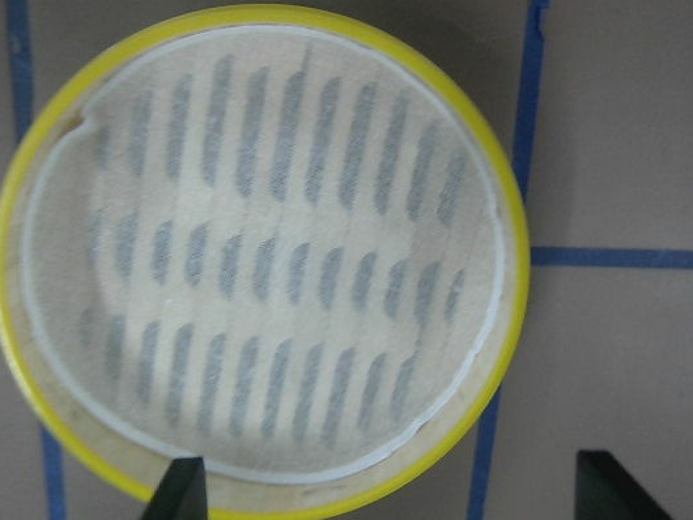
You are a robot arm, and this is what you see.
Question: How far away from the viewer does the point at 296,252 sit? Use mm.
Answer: 282 millimetres.

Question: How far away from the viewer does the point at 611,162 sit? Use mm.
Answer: 302 millimetres.

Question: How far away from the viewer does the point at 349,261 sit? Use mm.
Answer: 284 millimetres.

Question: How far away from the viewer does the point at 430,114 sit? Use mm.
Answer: 259 millimetres.

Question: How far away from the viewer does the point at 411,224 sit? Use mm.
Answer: 279 millimetres.

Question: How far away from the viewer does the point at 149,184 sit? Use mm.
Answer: 268 millimetres.

